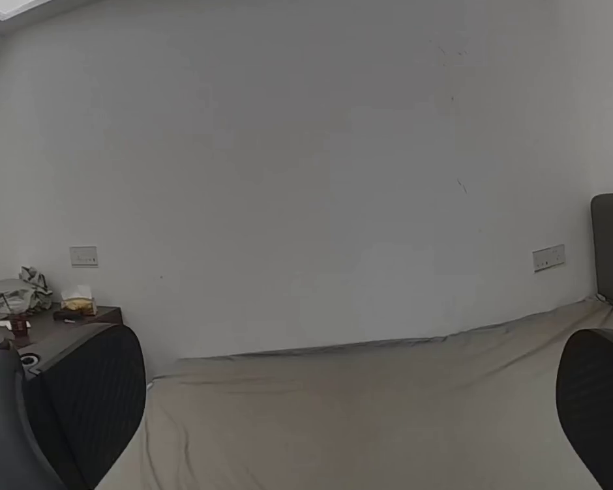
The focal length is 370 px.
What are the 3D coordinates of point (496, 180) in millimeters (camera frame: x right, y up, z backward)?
(818, 252, -1443)

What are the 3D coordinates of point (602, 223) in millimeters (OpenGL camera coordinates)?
(1292, 18, -1293)

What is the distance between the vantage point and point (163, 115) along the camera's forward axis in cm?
155.2

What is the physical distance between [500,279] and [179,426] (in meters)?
1.36

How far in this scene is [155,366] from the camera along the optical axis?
1.69 metres

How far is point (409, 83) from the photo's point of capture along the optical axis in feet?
4.70

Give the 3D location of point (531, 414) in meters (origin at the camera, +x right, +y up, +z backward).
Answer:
(0.569, -0.493, -0.827)

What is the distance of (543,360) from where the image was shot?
3.528 feet

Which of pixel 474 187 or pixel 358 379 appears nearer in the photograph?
pixel 358 379

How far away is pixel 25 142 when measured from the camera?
1643mm

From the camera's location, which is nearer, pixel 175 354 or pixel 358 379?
pixel 358 379

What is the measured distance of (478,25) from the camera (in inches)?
53.75

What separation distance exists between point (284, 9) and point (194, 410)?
1.67m

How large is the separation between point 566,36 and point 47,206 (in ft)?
9.07

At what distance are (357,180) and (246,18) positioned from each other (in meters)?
0.91

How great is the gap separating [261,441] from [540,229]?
1392 mm

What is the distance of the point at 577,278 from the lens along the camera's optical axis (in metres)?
1.45

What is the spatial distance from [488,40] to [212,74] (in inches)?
51.12

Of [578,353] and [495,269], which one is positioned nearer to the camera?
[578,353]

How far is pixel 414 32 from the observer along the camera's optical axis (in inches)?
55.22

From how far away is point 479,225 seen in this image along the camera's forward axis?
1.47 m
